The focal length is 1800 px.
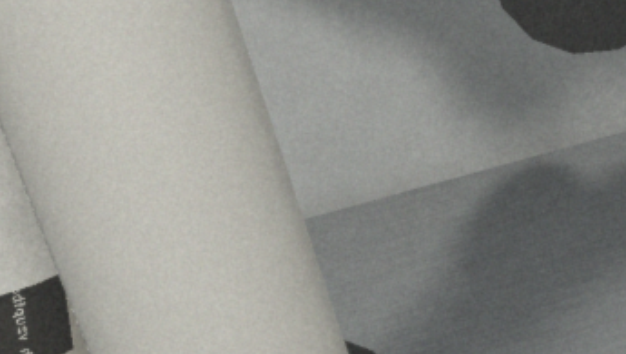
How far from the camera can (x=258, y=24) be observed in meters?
0.879

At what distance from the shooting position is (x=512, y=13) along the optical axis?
648mm

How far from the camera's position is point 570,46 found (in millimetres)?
653

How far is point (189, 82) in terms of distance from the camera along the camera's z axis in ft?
0.910

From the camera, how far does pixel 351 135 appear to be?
0.922 metres

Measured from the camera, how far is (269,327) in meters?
0.291

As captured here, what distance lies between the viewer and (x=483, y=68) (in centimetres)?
94.9

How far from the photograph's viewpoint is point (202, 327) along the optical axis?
0.287m
